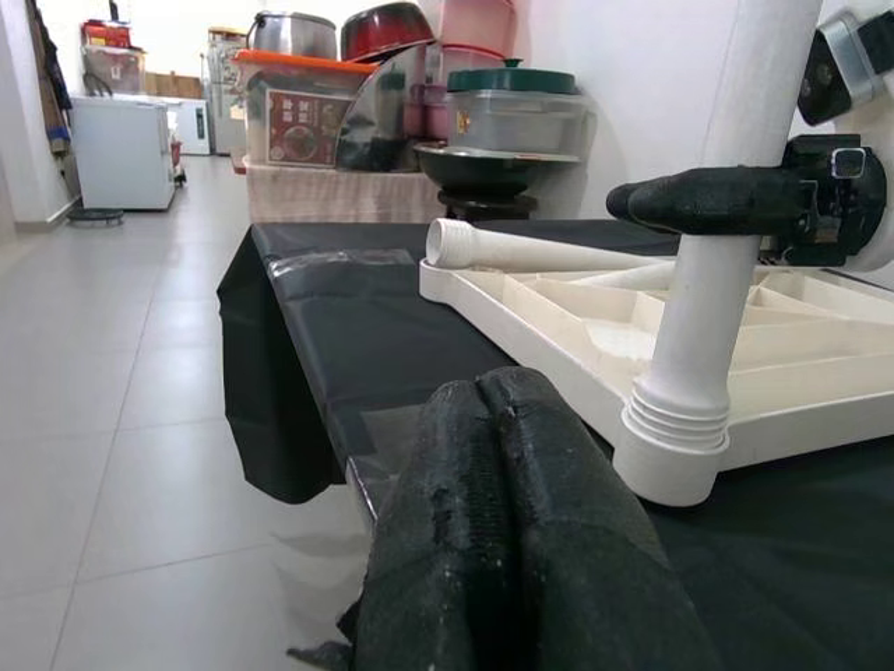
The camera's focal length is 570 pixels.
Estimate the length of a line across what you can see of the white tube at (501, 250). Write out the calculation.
Actual size: about 22.0 cm
Opposite edges: (426, 241), (630, 266)
Size in pixels = sqrt((630 - 426)^2 + (266 - 241)^2) = 206 px
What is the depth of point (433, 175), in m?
1.39
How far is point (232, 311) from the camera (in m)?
0.90
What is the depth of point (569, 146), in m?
1.38
